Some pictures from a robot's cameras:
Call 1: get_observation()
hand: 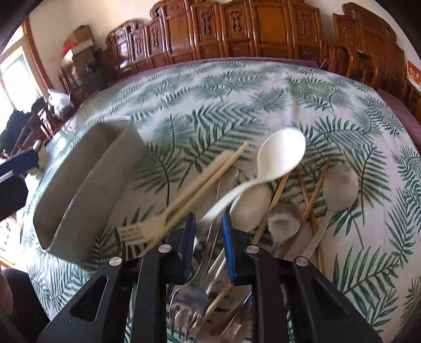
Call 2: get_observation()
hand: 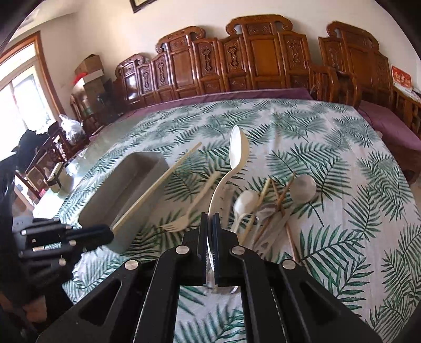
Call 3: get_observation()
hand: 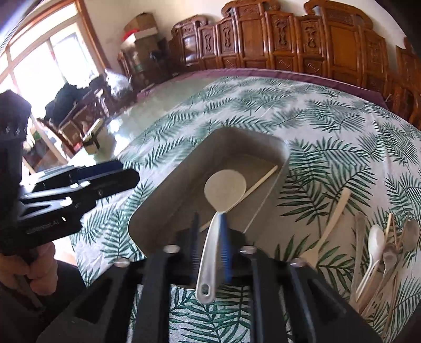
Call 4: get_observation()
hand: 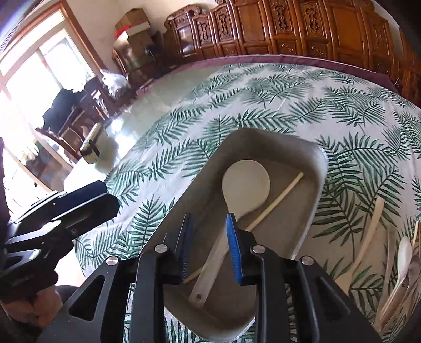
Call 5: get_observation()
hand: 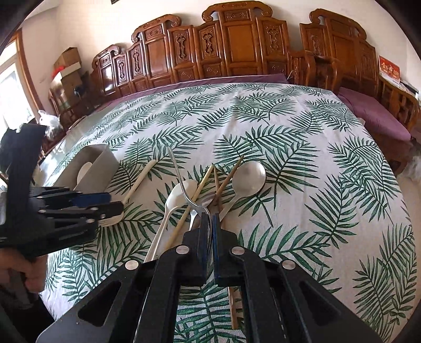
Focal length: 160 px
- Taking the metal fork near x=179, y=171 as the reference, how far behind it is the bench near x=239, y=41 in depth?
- 58.5 centimetres, approximately.
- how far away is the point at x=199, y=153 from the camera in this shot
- Depth: 26.8 centimetres.
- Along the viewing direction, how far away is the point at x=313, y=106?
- The depth is 33.0 centimetres.
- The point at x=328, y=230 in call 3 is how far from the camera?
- Around 14.9 centimetres.
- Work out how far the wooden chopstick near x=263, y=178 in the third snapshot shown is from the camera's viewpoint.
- About 22.3 centimetres.
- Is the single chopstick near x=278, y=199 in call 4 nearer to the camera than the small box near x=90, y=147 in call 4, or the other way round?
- Pretty sure it's the single chopstick.
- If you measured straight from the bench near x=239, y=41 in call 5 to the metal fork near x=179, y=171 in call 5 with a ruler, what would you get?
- Around 114.3 centimetres.
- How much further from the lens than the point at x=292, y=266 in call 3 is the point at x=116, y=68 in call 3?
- The point at x=116, y=68 in call 3 is farther by 136.8 centimetres.
